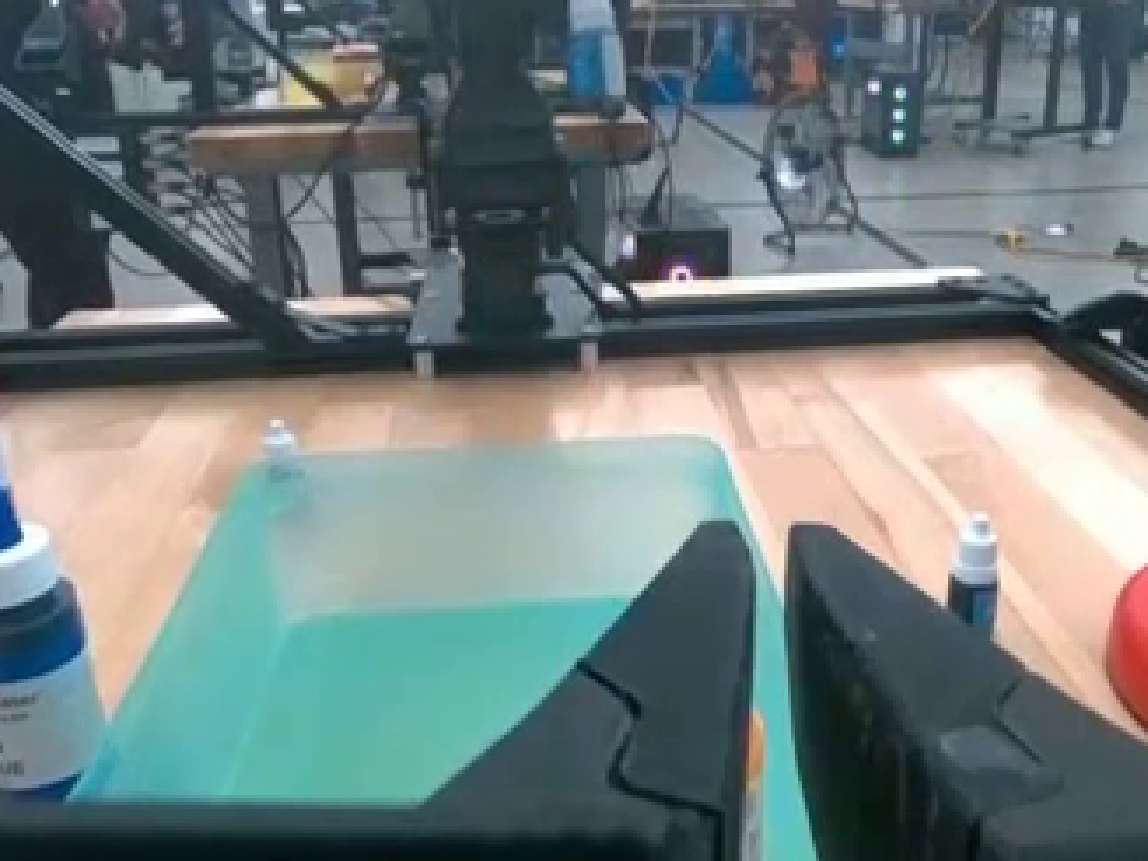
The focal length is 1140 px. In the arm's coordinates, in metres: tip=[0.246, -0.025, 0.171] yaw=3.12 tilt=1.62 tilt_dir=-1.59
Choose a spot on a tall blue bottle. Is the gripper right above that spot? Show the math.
Tall blue bottle: at (12, 614)
Where the gripper would land: below the picture
Error right in the picture ≈ -0.170 m
Error up in the picture ≈ 0.151 m
Picture right, in the arm's axes = (cos(yaw), sin(yaw)) = (cos(3.12), sin(3.12)) = (-1.000, 0.022)
Picture up, in the arm's axes = (-sin(yaw), cos(yaw)) = (-0.022, -1.000)
Move = error right * picture right + error up * picture up = -0.170 * (-1.000, 0.022) + 0.151 * (-0.022, -1.000) = (0.167, -0.155) m
New position = tip + move = (0.246, -0.025) + (0.167, -0.155) = (0.413, -0.180) m
Distance to move = sqrt(0.167^2 + (-0.155)^2) = 0.228 m
Lined up (within 0.02 m)? 0.228 >= 0.02, so no
